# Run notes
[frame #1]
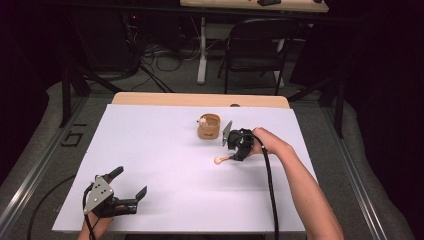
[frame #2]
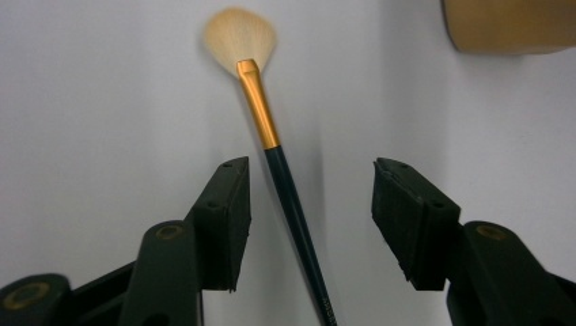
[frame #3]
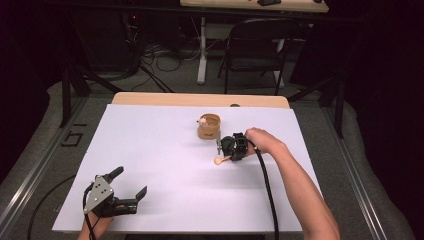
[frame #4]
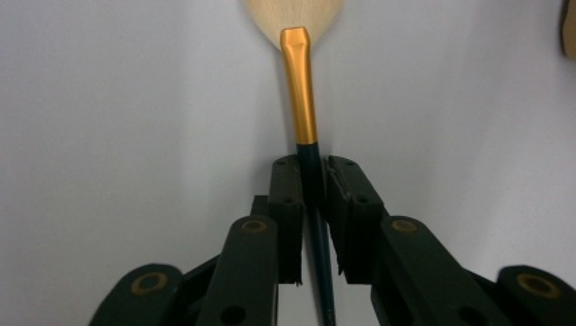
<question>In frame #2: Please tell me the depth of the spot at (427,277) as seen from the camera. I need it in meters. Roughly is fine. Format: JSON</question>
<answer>{"value_m": 0.07}</answer>
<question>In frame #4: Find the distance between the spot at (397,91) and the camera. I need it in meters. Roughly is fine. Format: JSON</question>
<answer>{"value_m": 0.10}</answer>
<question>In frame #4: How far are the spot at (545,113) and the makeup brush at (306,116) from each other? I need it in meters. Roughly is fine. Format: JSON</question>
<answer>{"value_m": 0.10}</answer>
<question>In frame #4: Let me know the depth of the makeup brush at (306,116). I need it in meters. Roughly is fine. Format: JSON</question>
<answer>{"value_m": 0.08}</answer>
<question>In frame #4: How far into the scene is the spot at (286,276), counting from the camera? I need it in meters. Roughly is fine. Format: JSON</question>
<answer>{"value_m": 0.07}</answer>
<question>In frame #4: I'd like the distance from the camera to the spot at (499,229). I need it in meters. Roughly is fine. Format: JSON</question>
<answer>{"value_m": 0.13}</answer>
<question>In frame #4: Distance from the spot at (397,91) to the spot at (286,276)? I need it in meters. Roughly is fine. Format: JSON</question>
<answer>{"value_m": 0.07}</answer>
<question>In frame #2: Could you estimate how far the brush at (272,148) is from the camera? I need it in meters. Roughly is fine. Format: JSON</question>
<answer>{"value_m": 0.12}</answer>
